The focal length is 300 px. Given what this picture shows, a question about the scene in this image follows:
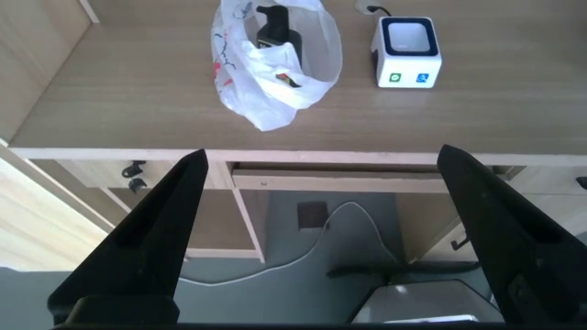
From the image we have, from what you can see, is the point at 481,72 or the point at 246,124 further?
the point at 481,72

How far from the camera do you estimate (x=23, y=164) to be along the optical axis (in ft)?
1.593

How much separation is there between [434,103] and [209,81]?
373 mm

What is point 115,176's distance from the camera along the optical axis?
533mm

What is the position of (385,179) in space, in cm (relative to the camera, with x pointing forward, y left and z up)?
(52.8, -16.4, -1.1)

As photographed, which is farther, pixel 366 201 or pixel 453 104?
pixel 366 201

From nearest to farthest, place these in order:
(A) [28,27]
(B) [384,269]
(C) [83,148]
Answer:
(C) [83,148], (A) [28,27], (B) [384,269]

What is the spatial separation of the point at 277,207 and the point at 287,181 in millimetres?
618

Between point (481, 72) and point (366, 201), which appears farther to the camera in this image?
point (366, 201)

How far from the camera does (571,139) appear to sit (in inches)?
17.49

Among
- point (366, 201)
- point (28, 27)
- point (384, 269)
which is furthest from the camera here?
point (366, 201)

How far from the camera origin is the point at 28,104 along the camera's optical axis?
0.488 metres

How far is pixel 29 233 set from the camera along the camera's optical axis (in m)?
0.722

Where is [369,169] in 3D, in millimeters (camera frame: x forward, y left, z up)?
(532, -137, 6)

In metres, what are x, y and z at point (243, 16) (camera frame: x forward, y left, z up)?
(0.423, 0.065, 0.216)

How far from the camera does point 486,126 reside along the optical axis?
1.512 feet

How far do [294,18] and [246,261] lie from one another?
766 mm

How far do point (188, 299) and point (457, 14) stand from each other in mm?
1056

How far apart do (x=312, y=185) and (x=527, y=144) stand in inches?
13.07

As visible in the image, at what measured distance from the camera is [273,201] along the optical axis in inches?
45.82

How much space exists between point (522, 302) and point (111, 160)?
53.5cm

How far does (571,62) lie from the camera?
54.1 cm

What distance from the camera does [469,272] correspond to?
3.354 feet
